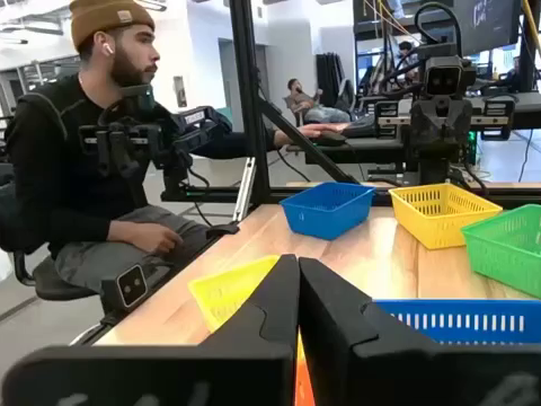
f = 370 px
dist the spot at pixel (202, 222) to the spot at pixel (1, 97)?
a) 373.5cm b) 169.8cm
a
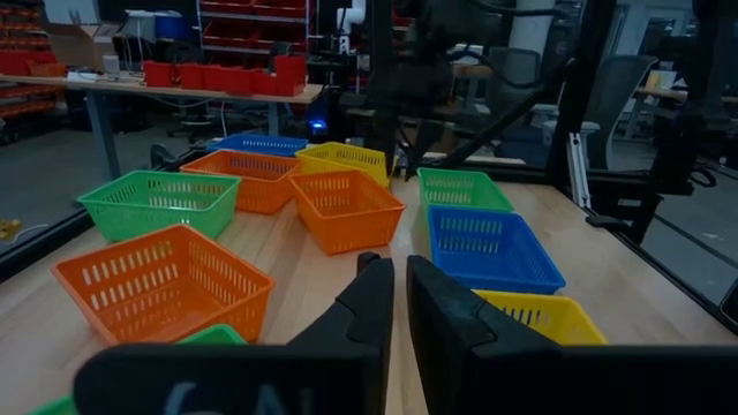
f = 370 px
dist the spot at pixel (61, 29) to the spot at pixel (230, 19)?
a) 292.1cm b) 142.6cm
b
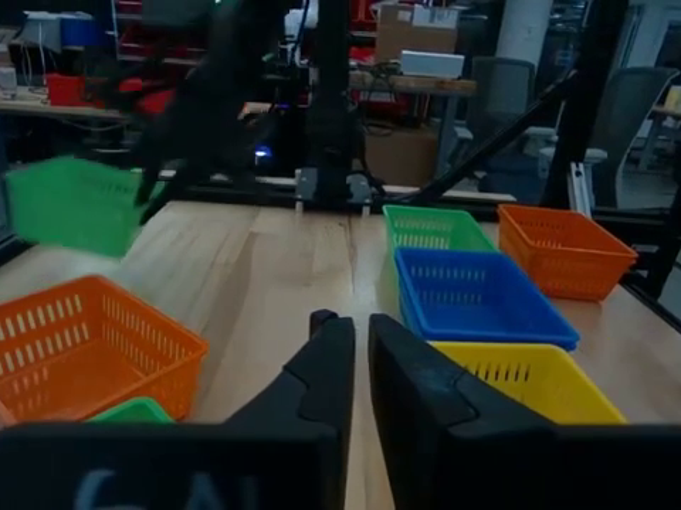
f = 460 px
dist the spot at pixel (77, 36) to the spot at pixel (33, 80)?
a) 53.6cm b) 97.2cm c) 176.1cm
b
